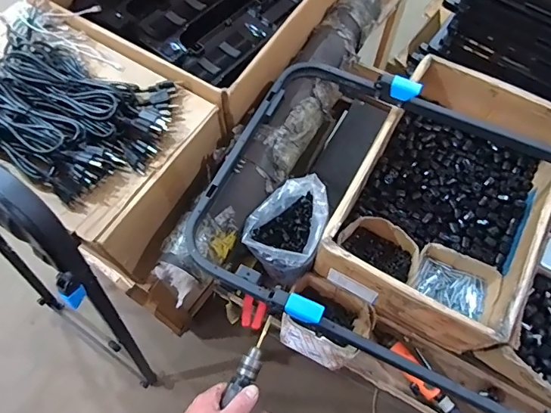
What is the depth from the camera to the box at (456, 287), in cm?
85.6
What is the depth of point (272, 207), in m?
0.795
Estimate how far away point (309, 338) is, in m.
0.811
